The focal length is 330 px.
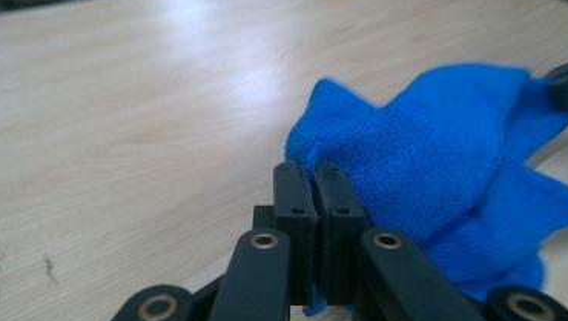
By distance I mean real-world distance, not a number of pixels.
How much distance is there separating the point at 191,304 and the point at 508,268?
160 millimetres

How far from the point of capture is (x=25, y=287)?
14.8 cm

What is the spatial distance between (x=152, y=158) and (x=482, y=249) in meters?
0.187

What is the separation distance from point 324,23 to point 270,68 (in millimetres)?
109

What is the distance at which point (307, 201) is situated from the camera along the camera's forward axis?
8.5cm

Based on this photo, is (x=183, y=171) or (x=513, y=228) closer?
(x=513, y=228)

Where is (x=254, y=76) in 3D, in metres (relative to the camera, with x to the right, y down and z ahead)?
(-0.026, -0.071, 0.282)

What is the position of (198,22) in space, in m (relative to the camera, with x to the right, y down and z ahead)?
(-0.088, -0.141, 0.341)

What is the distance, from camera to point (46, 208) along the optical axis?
7.00 inches

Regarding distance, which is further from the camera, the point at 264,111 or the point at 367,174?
the point at 264,111

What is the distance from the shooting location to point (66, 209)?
178 millimetres

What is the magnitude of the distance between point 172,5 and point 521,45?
37.7 cm

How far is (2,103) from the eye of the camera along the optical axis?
232 mm

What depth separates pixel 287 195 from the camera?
0.088 metres

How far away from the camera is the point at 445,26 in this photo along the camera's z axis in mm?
381

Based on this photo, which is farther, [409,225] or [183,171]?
[183,171]

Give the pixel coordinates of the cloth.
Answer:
(421,162)

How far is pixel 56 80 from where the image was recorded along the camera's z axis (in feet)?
0.838
